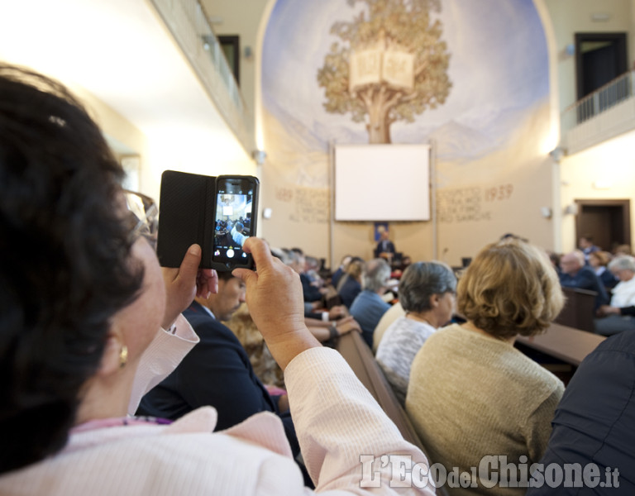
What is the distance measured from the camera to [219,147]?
28.7ft

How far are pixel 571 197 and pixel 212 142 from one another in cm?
902

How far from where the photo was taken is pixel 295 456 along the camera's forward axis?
70.1 inches

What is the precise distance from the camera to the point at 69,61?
4.51 m

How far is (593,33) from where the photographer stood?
1130 cm

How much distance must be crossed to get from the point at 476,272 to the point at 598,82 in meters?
12.9

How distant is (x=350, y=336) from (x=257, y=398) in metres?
1.24

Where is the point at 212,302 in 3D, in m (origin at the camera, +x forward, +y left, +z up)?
(2.00, 0.50, -0.26)

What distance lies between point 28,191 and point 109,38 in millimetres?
4688

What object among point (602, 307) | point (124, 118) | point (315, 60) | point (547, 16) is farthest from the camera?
point (315, 60)

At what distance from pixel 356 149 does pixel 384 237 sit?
3.05 meters

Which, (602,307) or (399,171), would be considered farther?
(399,171)

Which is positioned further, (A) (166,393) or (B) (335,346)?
(B) (335,346)

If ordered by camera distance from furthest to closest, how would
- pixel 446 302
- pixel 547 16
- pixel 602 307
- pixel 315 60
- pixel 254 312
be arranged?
pixel 315 60, pixel 547 16, pixel 602 307, pixel 446 302, pixel 254 312

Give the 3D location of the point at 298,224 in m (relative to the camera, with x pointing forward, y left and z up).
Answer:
(12.91, 0.60, 0.73)

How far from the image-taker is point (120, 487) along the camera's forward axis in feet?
1.33

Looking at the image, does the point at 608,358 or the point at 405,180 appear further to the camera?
the point at 405,180

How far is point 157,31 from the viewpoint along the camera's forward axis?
4.18 metres

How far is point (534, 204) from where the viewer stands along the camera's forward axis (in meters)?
11.3

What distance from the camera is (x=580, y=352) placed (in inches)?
96.7

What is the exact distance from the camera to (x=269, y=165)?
38.3 ft

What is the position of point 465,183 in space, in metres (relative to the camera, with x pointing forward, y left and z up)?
(13.32, -4.72, 2.07)

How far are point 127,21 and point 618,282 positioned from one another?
291 inches
